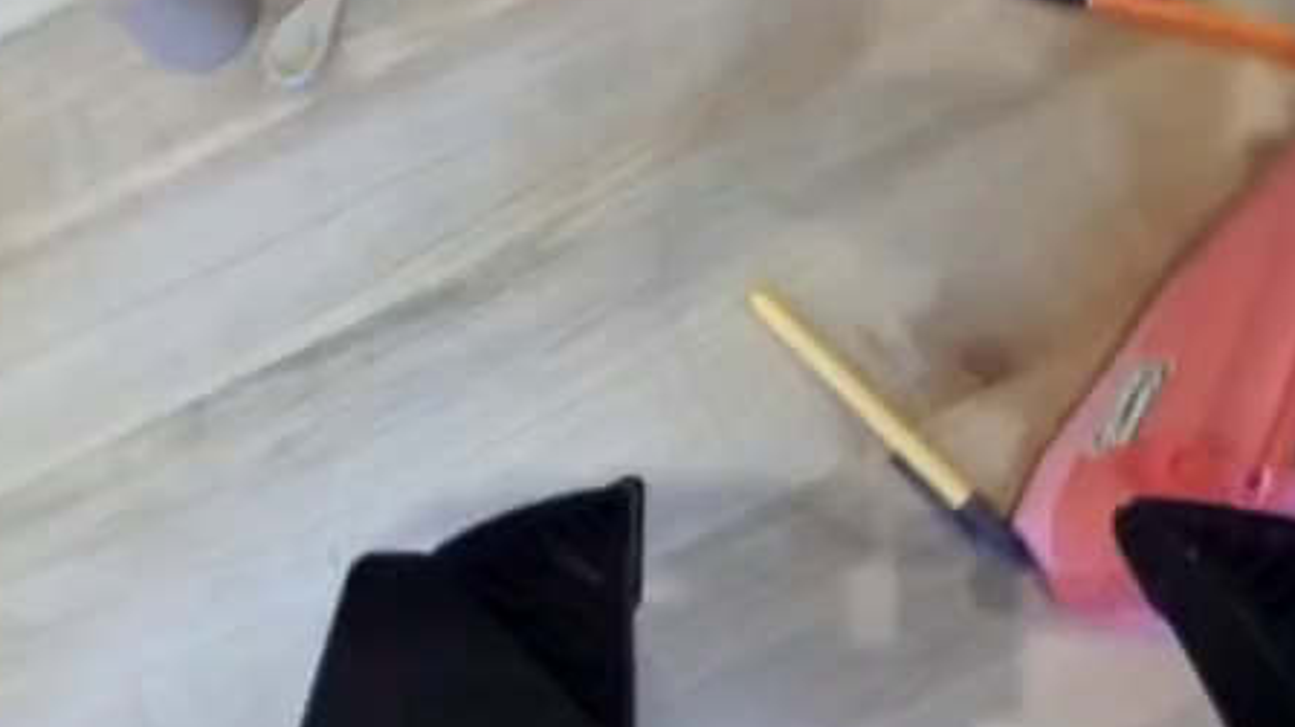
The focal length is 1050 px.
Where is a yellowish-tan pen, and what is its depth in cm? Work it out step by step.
Pixel: (977, 517)
Edges: (753, 292), (1023, 562)
Size in the image = √((1023 − 753)² + (562 − 292)²) = 382 px
True size ≈ 14.6 cm
Depth = focal length × true size ÷ size in the image = 1050 × 14.6 ÷ 382 = 40.1 cm
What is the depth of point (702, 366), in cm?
41.6
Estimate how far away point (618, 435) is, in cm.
41.5
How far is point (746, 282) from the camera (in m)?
0.420
